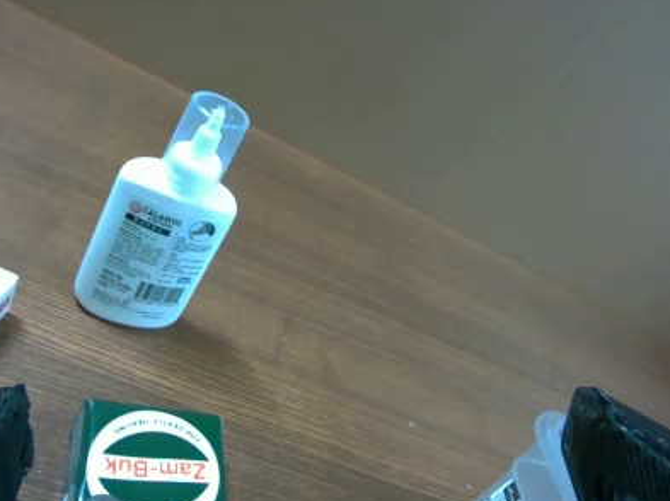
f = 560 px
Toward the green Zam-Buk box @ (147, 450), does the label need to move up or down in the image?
down

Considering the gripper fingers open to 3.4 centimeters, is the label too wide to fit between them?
yes

